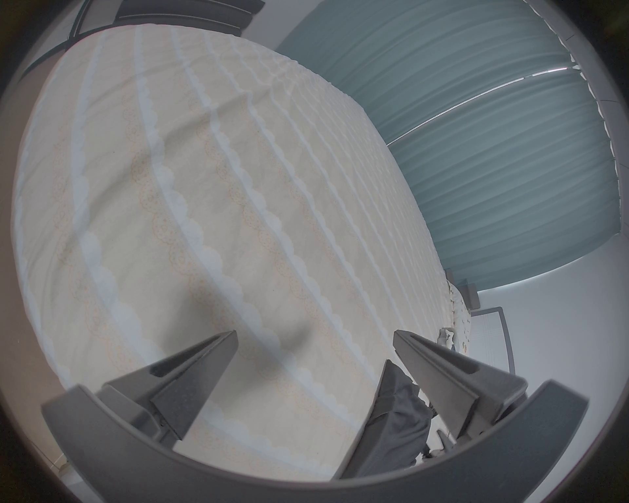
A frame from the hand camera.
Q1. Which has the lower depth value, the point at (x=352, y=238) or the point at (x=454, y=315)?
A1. the point at (x=352, y=238)

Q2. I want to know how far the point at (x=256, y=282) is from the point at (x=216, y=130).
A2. 6.9 inches

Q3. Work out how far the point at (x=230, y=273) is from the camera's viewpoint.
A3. 5.2 inches

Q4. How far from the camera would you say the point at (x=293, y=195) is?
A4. 8.2 inches

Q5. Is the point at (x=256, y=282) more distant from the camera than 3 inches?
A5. yep

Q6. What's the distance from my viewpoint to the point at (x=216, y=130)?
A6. 6.0 inches

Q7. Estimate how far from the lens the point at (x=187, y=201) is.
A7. 4.7 inches

